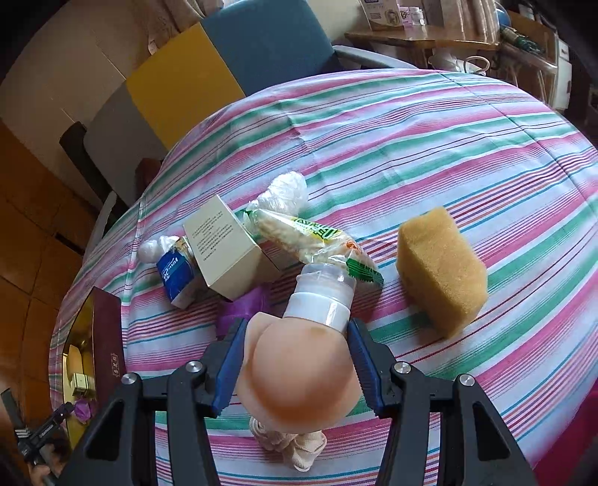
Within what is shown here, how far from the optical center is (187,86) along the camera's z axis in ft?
1.884

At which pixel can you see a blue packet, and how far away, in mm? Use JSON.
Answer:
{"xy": [176, 273], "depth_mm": 223}

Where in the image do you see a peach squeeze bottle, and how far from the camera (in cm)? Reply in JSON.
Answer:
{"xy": [299, 374], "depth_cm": 9.9}

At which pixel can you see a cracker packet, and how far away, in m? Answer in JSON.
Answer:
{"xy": [314, 243], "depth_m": 0.142}

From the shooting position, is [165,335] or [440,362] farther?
[165,335]

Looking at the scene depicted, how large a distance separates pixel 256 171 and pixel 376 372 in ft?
0.951

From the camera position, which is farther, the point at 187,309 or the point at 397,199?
the point at 187,309

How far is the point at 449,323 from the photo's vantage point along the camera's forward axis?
0.111 m

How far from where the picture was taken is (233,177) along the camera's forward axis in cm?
31.0

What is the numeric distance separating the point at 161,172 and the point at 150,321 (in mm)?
293

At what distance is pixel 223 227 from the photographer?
0.621ft

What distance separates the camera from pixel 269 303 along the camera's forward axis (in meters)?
0.183

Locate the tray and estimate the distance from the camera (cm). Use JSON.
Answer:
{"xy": [108, 337], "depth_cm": 22.9}

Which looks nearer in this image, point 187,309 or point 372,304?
point 372,304

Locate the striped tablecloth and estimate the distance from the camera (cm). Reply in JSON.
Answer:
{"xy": [430, 150], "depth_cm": 20.8}

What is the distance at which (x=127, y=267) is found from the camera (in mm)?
335

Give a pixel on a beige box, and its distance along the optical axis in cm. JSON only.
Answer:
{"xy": [221, 247], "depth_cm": 17.9}

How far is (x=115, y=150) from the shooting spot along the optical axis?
26.51 inches

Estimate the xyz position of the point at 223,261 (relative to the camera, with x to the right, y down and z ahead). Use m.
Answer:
(-0.057, 0.000, 0.171)

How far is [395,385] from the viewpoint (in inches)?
2.66

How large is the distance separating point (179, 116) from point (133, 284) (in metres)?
0.706

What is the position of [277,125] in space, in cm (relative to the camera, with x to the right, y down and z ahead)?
(-3.1, -20.9, 30.7)

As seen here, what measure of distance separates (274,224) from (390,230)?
0.330 feet
